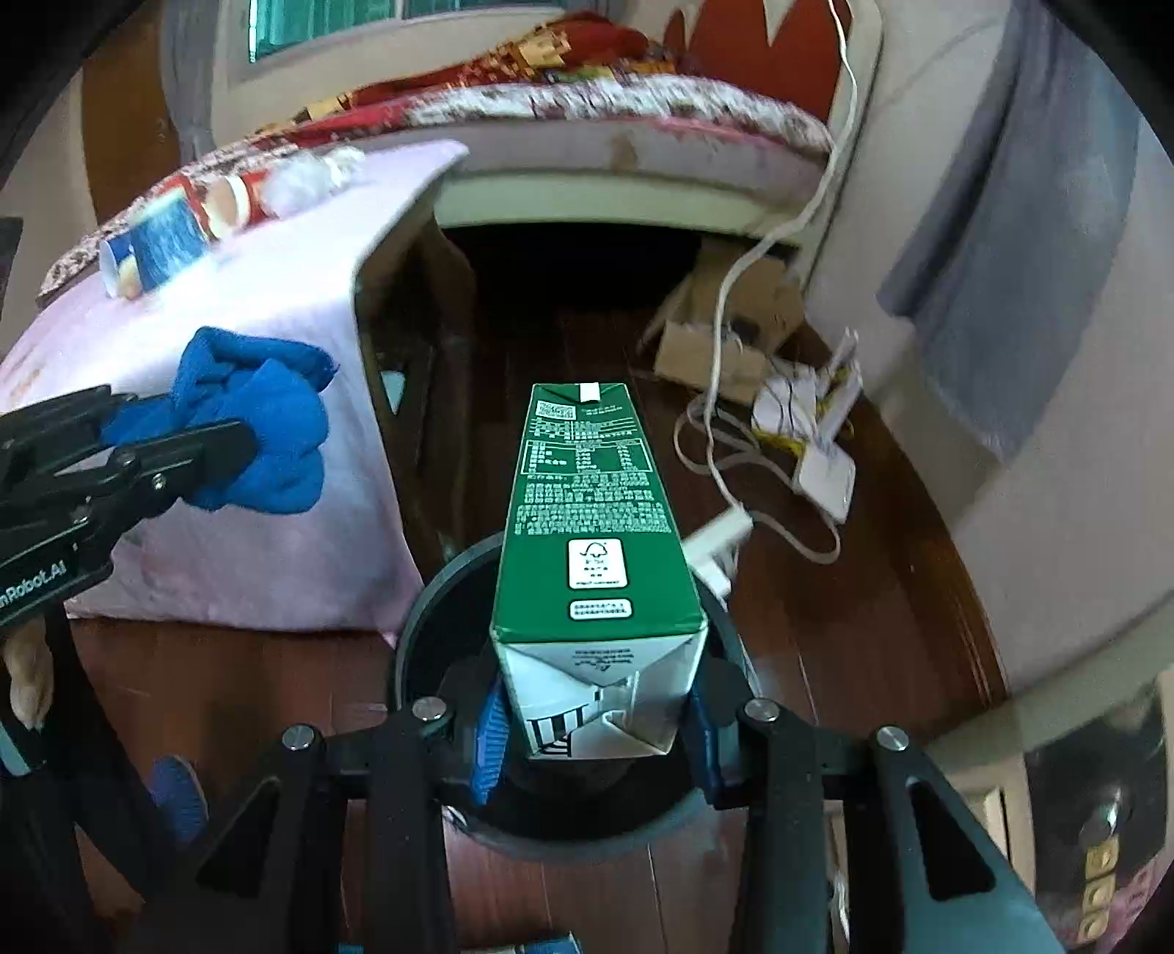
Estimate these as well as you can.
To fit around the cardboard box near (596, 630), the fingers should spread 0.036 m.
